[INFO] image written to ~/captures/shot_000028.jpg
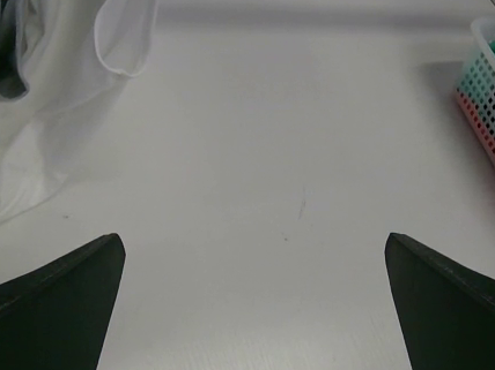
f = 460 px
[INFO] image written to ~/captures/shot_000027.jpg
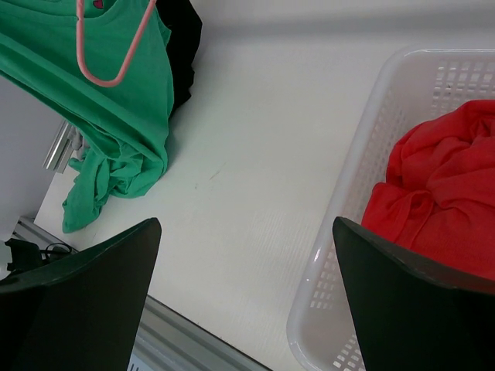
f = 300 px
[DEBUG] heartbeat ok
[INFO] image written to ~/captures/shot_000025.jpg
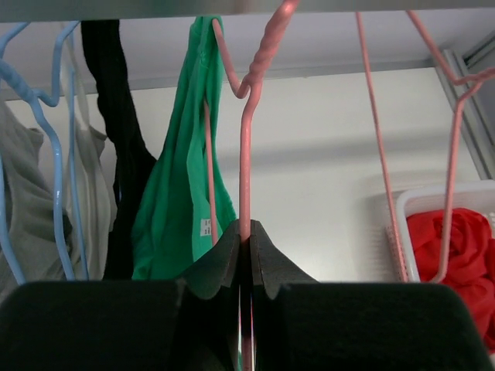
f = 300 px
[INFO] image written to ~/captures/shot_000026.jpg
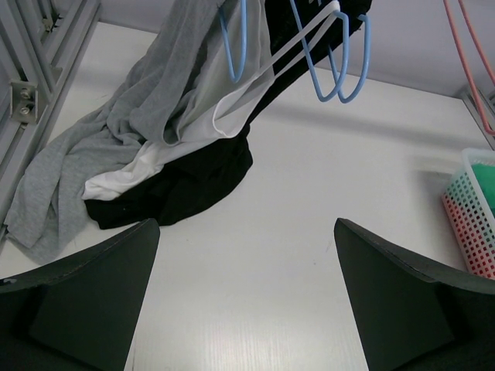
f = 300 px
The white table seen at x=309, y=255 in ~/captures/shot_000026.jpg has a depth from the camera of 19.0 inches.
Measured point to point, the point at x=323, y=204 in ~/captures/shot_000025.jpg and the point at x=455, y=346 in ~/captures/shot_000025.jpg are 22.5 inches apart.
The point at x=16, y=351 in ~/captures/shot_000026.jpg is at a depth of 2.5 inches.
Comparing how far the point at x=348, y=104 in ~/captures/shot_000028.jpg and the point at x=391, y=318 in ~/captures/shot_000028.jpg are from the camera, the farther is the point at x=348, y=104 in ~/captures/shot_000028.jpg.
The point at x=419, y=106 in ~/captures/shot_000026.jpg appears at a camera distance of 31.2 inches.
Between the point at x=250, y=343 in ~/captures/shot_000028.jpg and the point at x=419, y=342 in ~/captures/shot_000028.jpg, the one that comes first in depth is the point at x=419, y=342 in ~/captures/shot_000028.jpg.
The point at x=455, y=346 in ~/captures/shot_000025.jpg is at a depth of 1.2 inches.
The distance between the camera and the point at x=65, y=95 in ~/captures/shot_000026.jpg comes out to 20.0 inches.
